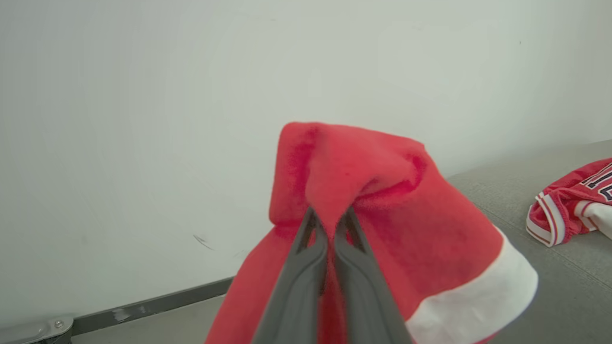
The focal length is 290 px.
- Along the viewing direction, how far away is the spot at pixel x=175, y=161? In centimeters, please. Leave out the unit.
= 58.9
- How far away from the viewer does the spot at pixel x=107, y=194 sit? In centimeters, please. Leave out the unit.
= 57.0
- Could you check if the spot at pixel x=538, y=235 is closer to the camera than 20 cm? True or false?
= False.
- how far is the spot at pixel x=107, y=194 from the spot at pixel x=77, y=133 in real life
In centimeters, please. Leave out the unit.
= 12.0
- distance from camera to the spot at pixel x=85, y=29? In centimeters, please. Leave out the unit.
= 46.6
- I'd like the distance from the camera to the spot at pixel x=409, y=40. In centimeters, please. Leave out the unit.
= 63.7
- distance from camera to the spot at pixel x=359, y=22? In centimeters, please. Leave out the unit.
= 59.0
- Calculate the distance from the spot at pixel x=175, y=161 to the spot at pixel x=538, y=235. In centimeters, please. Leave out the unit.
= 64.7
